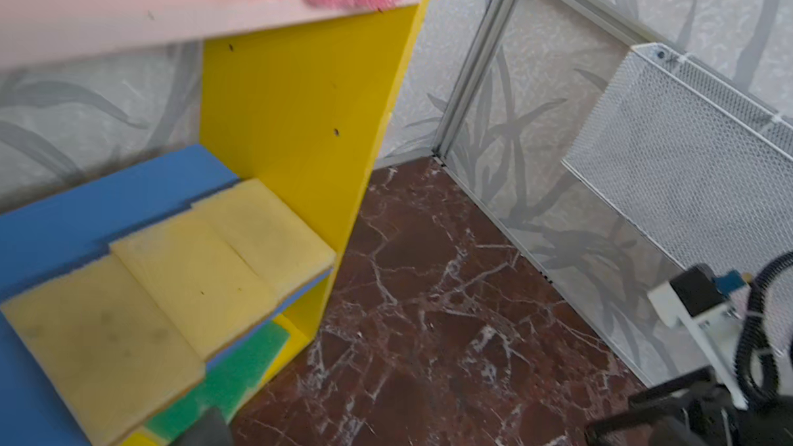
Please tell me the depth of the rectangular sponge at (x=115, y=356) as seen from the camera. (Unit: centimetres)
29.1
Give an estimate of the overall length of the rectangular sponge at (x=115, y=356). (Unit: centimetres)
11.6
